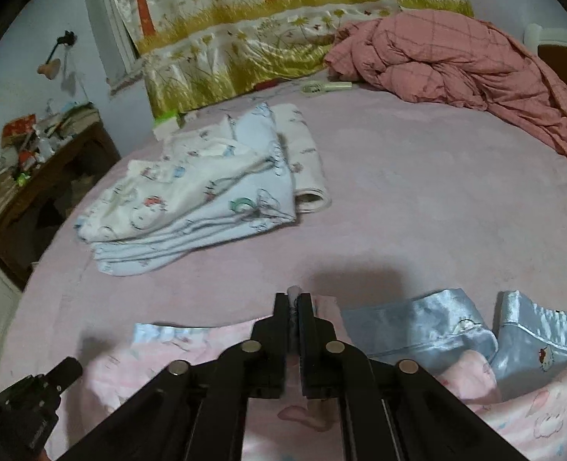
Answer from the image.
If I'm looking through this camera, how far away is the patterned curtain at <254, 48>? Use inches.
That's 28.5 inches.
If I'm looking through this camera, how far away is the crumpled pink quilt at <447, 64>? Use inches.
That's 15.9 inches.
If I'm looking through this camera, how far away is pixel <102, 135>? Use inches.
That's 38.6 inches.
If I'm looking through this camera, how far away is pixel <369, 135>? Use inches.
That's 14.5 inches.
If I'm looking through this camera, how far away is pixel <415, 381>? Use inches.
That's 2.0 inches.
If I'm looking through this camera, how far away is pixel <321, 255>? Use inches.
That's 8.5 inches.
